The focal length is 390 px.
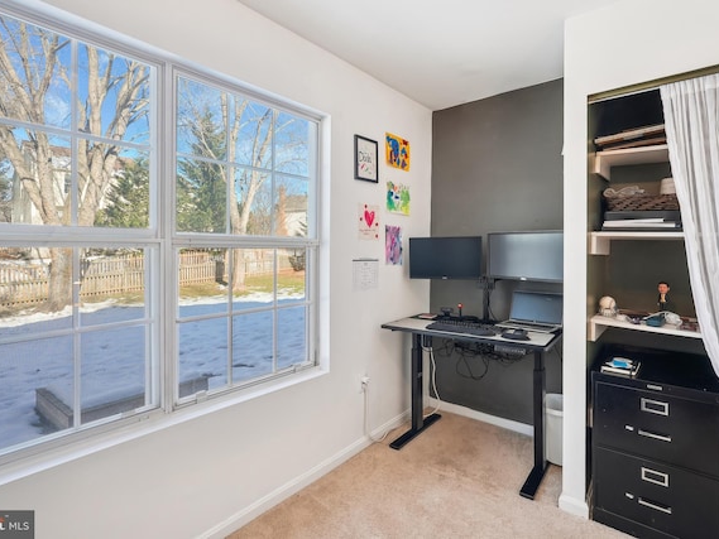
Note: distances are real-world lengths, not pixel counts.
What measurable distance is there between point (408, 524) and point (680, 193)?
6.85ft

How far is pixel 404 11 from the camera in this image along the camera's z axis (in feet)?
6.74

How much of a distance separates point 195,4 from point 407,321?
2354 millimetres

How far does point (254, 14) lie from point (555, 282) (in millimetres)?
2393

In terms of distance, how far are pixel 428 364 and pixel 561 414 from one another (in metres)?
1.18

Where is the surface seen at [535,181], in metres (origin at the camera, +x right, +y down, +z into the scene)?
(1.32, -0.67, 2.97)

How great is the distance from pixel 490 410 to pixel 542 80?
2565mm

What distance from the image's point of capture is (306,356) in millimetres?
2497

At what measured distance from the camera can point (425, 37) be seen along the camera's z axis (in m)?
2.29

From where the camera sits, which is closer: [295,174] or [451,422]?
[295,174]

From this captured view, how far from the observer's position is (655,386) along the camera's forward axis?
1.91m

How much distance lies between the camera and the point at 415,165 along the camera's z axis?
10.8 feet

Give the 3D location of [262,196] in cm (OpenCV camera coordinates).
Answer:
(-55, -42, 220)

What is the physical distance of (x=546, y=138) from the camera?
2.91m

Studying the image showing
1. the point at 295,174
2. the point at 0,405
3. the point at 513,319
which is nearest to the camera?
the point at 0,405

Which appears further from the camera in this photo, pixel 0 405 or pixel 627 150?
pixel 627 150

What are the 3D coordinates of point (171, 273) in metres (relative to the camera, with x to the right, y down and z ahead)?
(-0.87, 0.02, 1.78)

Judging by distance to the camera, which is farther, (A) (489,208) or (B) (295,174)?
(A) (489,208)

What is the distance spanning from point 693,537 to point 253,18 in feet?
10.8

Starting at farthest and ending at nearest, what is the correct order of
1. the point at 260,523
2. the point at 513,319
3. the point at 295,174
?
the point at 513,319 > the point at 295,174 > the point at 260,523

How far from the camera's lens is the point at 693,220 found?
1.83m

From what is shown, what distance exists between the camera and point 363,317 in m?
2.80

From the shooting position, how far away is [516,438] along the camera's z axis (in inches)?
116
